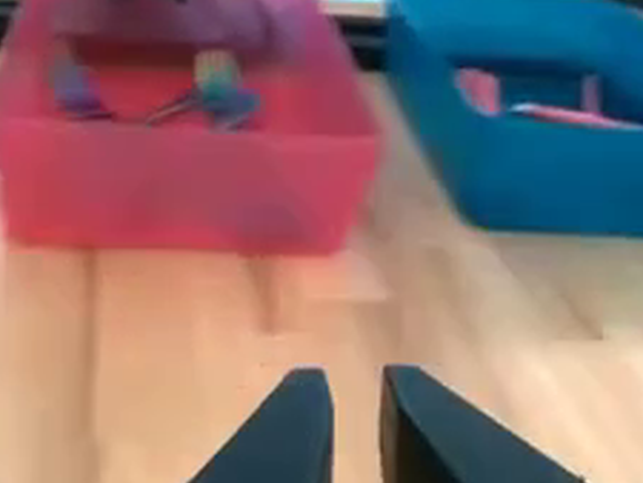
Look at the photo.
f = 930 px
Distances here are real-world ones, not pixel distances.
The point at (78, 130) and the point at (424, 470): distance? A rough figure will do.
13 in

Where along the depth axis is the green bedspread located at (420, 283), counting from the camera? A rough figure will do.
Can't see any green bedspread

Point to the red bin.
(184, 167)

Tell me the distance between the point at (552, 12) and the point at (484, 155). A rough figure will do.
11 in

